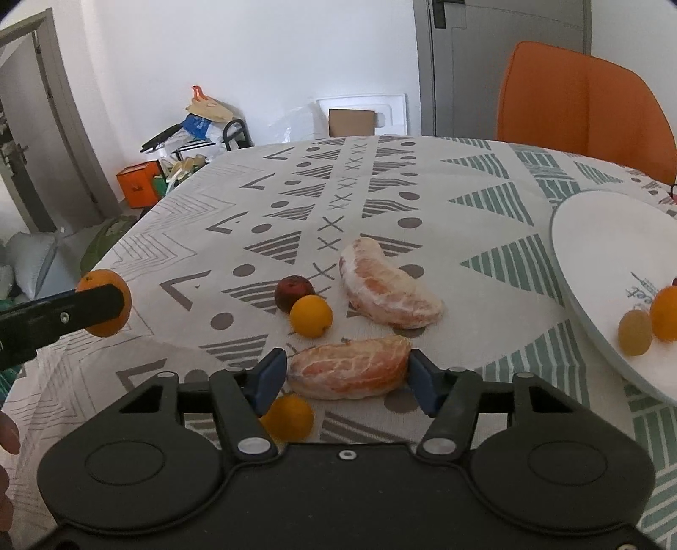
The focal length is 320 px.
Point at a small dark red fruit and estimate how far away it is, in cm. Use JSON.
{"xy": [293, 291], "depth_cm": 19.4}
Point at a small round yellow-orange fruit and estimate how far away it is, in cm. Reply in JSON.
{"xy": [311, 315], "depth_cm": 17.9}
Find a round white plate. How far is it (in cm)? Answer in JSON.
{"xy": [593, 237], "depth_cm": 18.9}
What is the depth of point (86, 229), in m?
2.061
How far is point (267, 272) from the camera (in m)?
0.234
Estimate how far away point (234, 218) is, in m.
0.297
